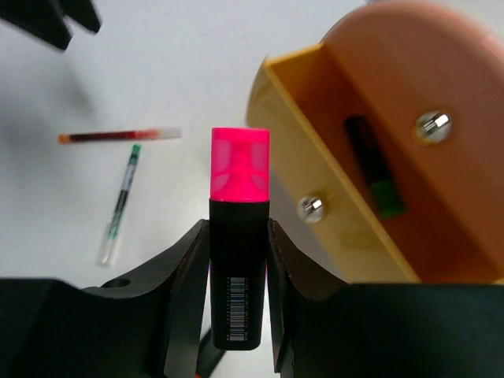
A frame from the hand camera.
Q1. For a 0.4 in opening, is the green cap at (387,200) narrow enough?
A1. No

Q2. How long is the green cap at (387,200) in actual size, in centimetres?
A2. About 3.3 cm

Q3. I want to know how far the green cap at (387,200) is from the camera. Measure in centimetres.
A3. About 27.0 cm

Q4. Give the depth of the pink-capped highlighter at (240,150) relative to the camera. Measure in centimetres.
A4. About 13.6 cm

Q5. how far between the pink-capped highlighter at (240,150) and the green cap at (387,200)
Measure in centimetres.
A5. About 18.5 cm

